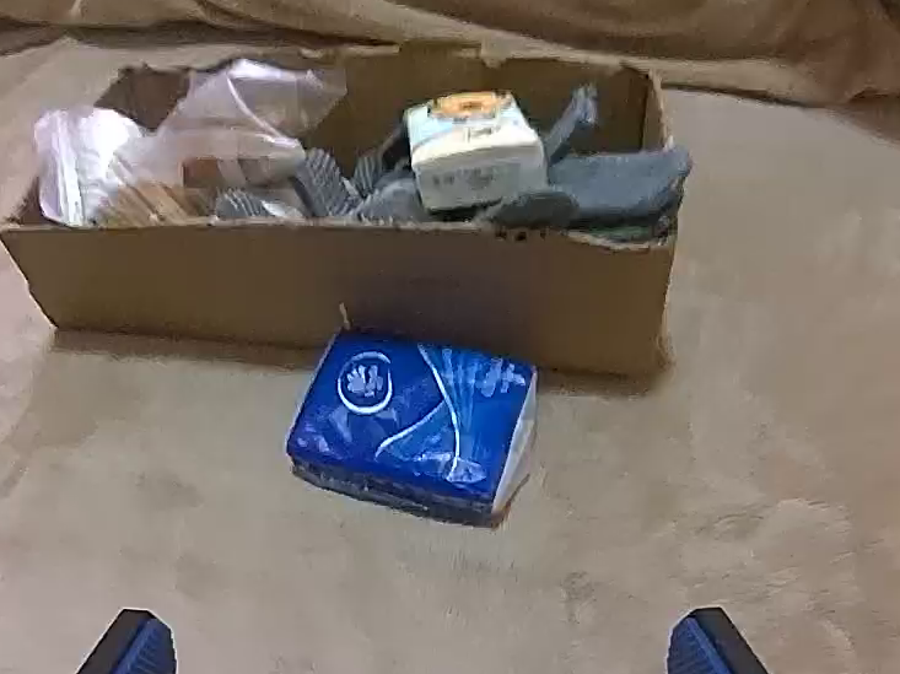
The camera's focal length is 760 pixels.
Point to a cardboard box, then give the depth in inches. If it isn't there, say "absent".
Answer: x=360, y=282, 10.0 in
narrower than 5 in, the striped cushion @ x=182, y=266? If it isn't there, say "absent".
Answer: absent
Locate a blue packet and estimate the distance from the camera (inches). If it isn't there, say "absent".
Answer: x=415, y=427, 9.8 in
